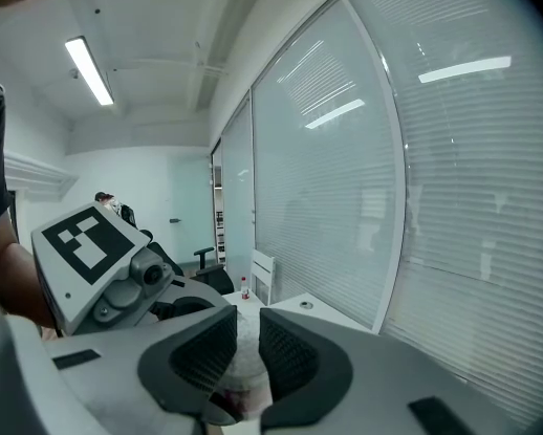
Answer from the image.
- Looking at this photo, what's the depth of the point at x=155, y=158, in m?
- 2.324 metres
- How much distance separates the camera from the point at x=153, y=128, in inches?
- 89.4 inches
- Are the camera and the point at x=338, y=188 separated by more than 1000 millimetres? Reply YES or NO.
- NO
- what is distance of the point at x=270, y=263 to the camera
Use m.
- 1.077 metres
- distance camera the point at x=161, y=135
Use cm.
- 235.8 centimetres
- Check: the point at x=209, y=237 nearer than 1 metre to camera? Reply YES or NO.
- NO
